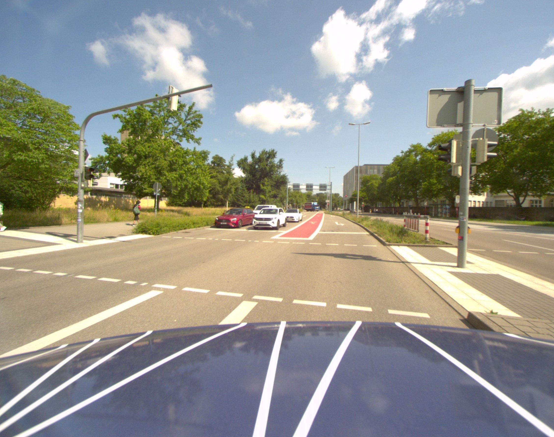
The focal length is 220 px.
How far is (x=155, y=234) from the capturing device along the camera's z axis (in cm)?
1227

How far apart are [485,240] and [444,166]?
8.48 metres

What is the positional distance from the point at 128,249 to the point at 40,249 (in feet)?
10.2

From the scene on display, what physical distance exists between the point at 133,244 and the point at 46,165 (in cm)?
559

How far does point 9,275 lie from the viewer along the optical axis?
5801mm

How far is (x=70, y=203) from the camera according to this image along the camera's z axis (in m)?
26.0

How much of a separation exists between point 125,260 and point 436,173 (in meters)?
51.8

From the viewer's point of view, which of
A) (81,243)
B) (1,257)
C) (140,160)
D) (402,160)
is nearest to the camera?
(1,257)

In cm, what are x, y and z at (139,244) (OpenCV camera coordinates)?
(-619, 116, 1031)

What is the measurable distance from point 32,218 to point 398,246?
2138 centimetres

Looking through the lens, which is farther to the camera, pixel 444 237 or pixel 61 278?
pixel 444 237

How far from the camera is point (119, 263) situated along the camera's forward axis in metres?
6.92

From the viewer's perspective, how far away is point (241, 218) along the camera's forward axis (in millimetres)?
16726

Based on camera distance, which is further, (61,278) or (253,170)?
(253,170)

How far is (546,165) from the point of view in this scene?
28851mm

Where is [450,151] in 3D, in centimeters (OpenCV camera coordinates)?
(413, -159, 511)

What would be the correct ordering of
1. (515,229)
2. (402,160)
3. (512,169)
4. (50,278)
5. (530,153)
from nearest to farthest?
(50,278)
(515,229)
(530,153)
(512,169)
(402,160)

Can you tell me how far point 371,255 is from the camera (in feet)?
25.9

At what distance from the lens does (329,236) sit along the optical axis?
1303cm

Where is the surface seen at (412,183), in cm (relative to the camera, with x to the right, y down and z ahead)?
(3044, -783, 4886)

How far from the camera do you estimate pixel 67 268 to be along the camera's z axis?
6427 millimetres

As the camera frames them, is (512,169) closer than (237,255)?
No

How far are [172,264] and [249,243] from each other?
397 centimetres
